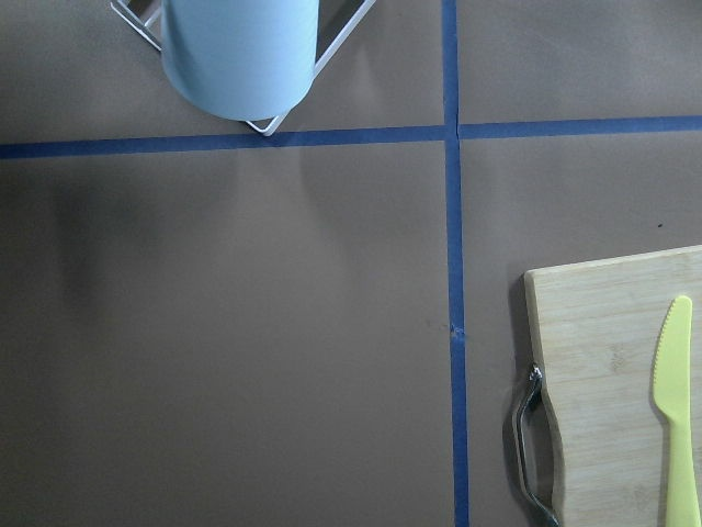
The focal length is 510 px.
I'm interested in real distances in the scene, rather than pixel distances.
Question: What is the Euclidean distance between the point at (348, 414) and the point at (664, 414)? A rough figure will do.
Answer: 0.21 meters

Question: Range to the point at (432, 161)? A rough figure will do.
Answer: 0.34 meters

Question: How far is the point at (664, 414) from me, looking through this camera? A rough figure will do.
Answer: 0.33 meters

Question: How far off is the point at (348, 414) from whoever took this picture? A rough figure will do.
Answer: 0.35 meters

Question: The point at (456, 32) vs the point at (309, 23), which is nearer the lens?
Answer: The point at (309, 23)

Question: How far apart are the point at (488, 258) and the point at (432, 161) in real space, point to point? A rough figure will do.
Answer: 0.07 meters

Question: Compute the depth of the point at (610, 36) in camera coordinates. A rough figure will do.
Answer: 0.34 meters

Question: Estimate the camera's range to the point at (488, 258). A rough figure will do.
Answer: 0.34 meters

